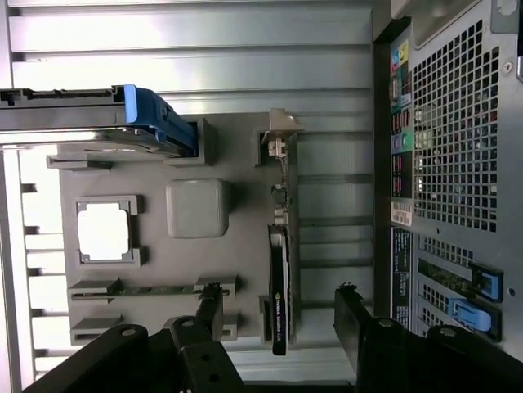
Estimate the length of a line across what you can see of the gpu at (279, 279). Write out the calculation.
True size ≈ 9.3 cm
Edges: (278, 225), (281, 354)
Apparent size = √((281 − 278)² + (354 − 225)²) = 129 px
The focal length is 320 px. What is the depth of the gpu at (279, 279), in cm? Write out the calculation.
Distance from the camera = focal length × true size ÷ apparent size = 320 × 9.3 ÷ 129 = 23.1 cm
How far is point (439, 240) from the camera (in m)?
0.21
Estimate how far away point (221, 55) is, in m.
0.29
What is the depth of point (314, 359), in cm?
31.1
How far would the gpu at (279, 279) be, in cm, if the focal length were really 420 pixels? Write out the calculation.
Distance from the camera = focal length × true size ÷ apparent size = 420 × 9.3 ÷ 129 = 30.3 cm
